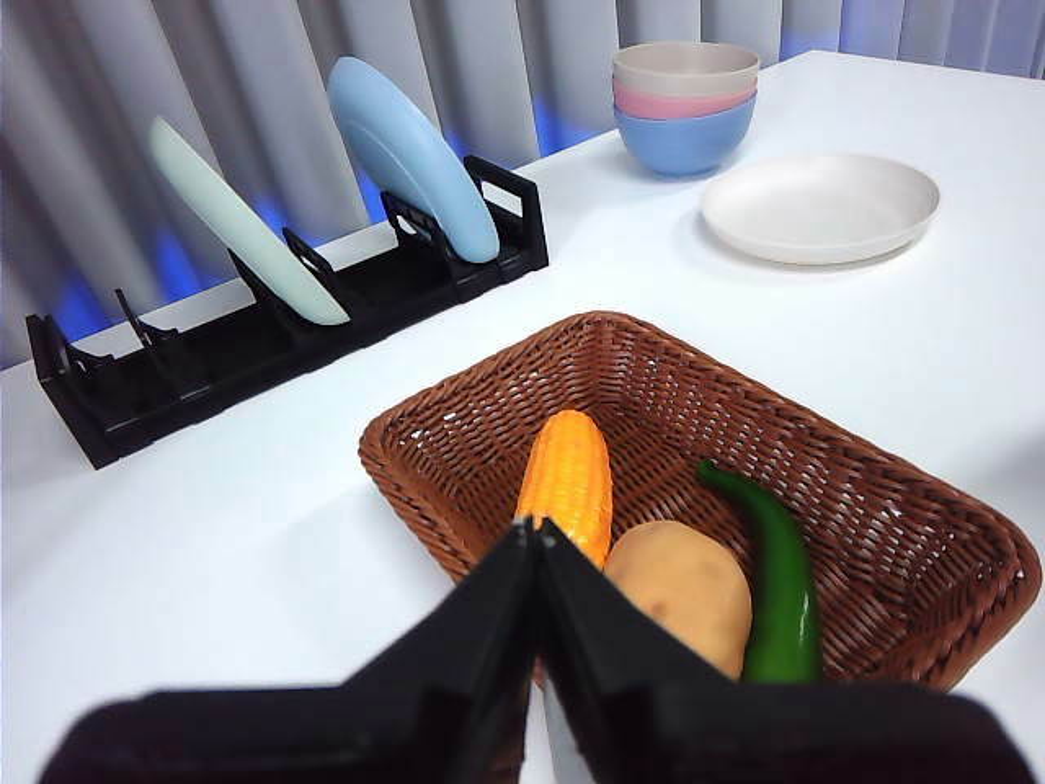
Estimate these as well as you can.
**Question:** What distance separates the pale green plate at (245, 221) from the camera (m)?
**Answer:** 0.501 meters

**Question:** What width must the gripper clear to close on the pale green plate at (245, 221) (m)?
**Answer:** 0.033 meters

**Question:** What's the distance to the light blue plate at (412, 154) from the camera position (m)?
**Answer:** 0.556 meters

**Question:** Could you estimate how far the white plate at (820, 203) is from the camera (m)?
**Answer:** 0.704 meters

